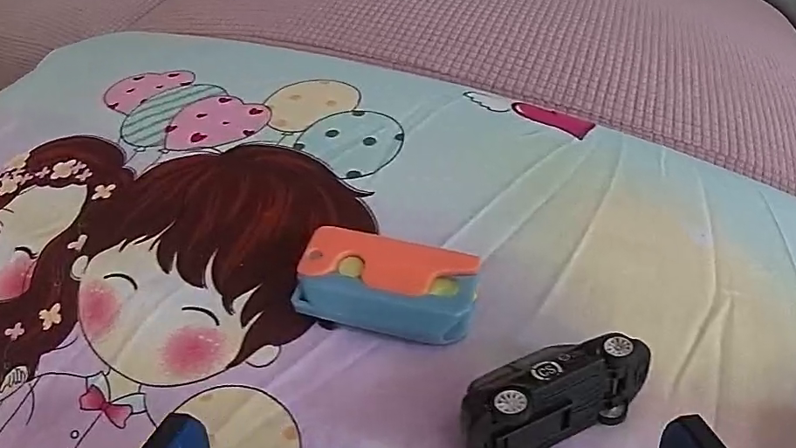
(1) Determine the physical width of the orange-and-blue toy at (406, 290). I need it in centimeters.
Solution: 3.8cm
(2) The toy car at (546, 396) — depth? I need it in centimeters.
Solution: 16.3cm
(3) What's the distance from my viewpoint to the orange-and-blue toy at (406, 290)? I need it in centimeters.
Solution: 20.1cm
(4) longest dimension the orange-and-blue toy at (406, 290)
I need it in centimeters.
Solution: 6.9cm
